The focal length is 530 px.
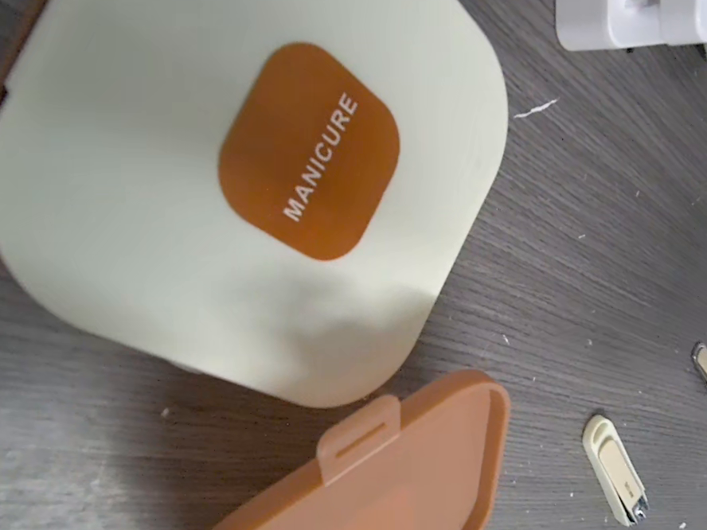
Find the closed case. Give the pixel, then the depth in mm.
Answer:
[167,96], 110 mm

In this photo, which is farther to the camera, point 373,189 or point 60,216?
point 373,189

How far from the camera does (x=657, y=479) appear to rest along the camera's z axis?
31.8 centimetres

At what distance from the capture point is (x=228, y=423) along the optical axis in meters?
0.16

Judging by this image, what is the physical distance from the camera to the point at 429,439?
0.496 ft

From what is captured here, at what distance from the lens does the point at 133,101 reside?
107 mm

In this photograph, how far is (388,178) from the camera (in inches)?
5.45

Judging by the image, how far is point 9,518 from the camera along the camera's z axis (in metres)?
0.14

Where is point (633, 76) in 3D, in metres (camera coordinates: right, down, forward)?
(0.122, -0.076, 0.225)

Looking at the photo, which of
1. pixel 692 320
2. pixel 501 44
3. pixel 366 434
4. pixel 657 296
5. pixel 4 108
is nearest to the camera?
pixel 4 108

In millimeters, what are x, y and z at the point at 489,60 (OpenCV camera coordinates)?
(38, -52, 148)

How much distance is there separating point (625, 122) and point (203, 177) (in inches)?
7.57

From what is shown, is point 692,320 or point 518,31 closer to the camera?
point 518,31

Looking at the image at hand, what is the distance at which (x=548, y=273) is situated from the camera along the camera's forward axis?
0.727 ft

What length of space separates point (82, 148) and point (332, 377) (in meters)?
0.07

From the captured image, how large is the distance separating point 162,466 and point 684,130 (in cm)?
26.6

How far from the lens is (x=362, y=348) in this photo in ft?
0.47

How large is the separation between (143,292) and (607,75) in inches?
7.71
